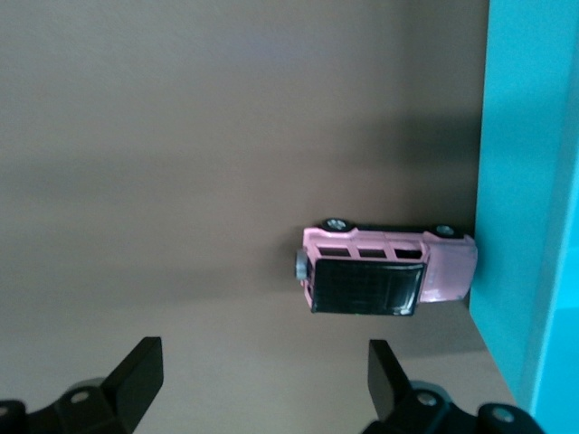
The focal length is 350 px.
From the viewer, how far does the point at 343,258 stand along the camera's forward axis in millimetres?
187

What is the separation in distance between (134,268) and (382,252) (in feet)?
0.503

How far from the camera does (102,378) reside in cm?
26.2

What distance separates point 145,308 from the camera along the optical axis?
9.23 inches

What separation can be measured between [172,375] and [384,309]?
0.168 meters

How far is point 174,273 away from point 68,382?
0.442 ft

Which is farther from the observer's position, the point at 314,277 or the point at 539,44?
the point at 314,277

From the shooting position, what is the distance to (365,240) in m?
0.200

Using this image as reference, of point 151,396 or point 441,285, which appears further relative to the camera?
point 441,285

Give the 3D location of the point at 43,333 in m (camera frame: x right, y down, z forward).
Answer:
(-0.174, 0.080, 0.243)

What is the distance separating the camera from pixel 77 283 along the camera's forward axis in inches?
8.92

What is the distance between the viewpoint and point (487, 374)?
262 mm

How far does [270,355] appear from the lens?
0.253 meters

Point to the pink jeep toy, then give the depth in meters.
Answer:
[389,266], 0.187 meters

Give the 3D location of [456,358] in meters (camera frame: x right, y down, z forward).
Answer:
(0.121, 0.103, 0.255)

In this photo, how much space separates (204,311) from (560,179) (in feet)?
0.677

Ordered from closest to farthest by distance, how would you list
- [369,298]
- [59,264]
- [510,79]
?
[510,79]
[369,298]
[59,264]

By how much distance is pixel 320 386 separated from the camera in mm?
266

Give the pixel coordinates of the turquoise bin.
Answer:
[525, 181]
